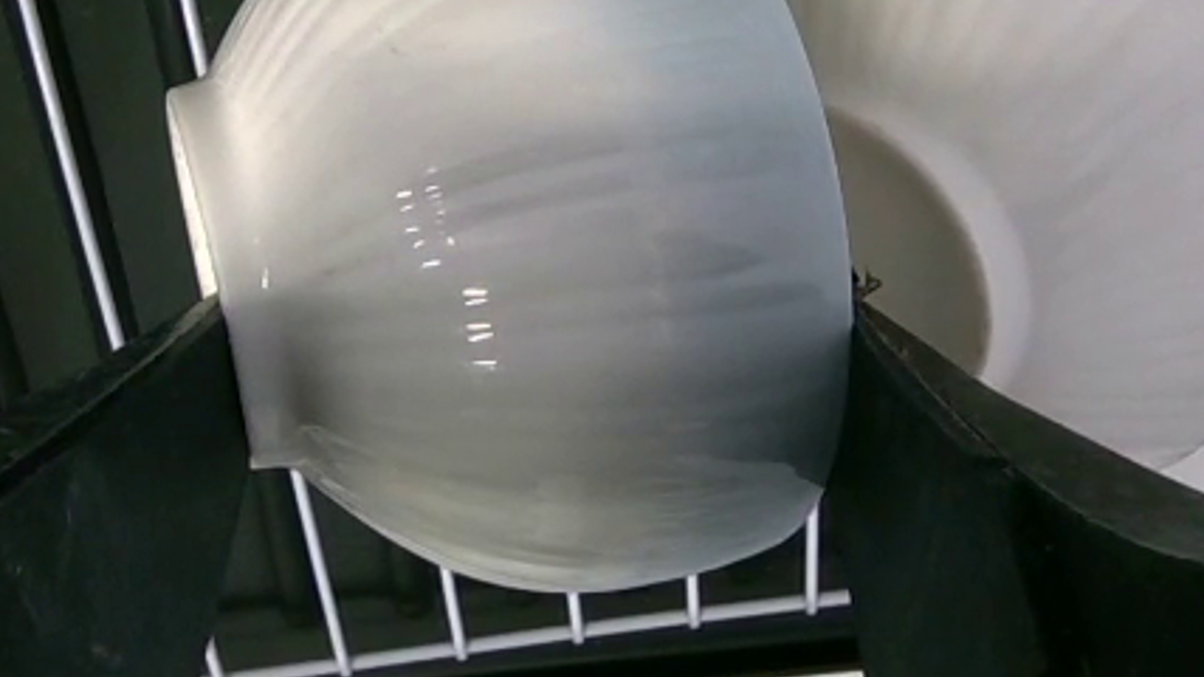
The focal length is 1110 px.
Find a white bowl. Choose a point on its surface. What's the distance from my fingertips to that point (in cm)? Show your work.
Where the fingertips would meet: at (537, 317), depth ≈ 14.9 cm
White bowl: at (508, 170), depth ≈ 11.9 cm
Ahead = object depth − fingertip depth = 11.9 − 14.9 = -3.0 cm
Right of the fingertips ≈ -0.2 cm
Down from the fingertips ≈ -1.9 cm
Straight-line distance = √(ahead² + right² + down²) = √((-3.0)² + (-0.2)² + (-1.9)²) = 3.6 cm
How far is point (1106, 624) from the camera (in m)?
0.066
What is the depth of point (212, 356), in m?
0.127
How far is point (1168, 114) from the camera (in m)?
0.139
